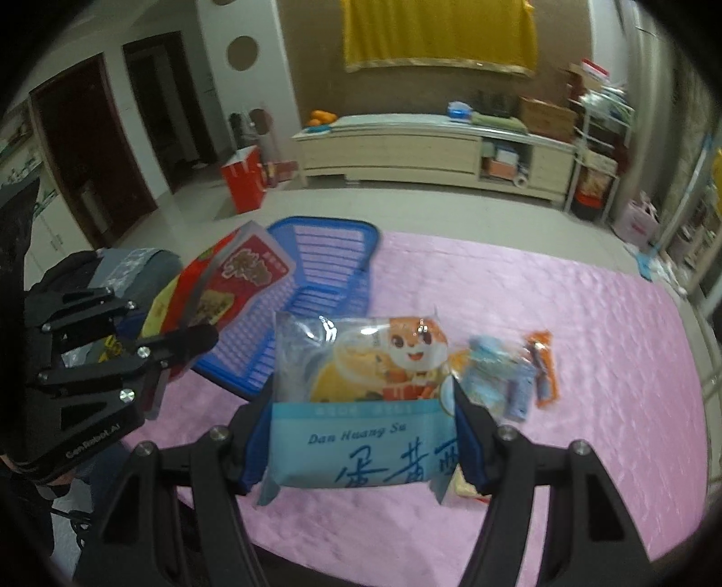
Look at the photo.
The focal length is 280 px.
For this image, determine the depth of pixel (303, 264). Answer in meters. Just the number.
0.441
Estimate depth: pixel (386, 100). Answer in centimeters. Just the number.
142.0
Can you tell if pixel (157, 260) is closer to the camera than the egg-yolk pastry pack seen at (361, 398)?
No
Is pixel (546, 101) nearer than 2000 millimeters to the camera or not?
Yes
